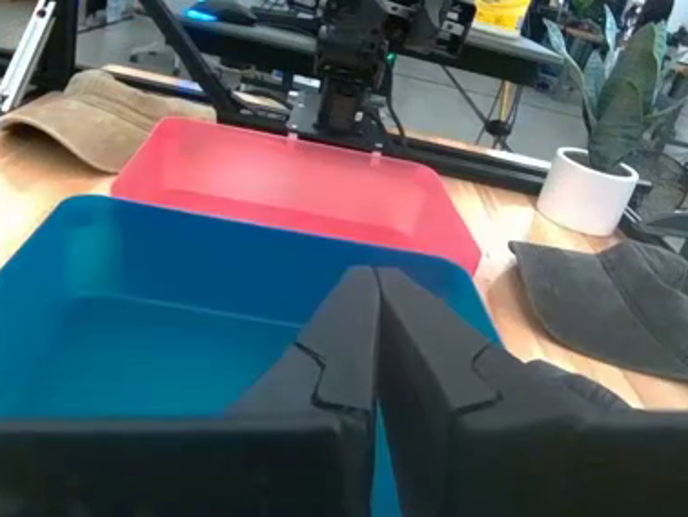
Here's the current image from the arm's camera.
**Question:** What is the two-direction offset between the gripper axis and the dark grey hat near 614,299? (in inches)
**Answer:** right by 8.6, down by 7.2

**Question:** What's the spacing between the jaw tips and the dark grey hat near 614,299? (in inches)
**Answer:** 16.5

